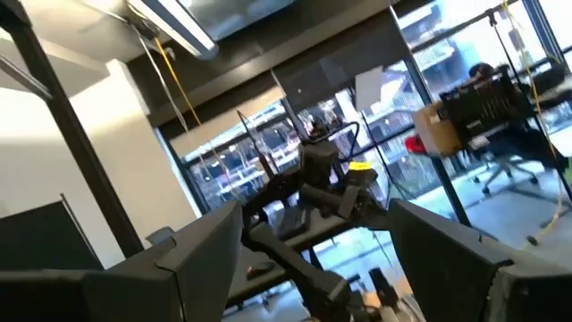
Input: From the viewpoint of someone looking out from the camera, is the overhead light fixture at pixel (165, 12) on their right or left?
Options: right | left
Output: left
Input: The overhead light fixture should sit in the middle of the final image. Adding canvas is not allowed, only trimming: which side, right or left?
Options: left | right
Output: right
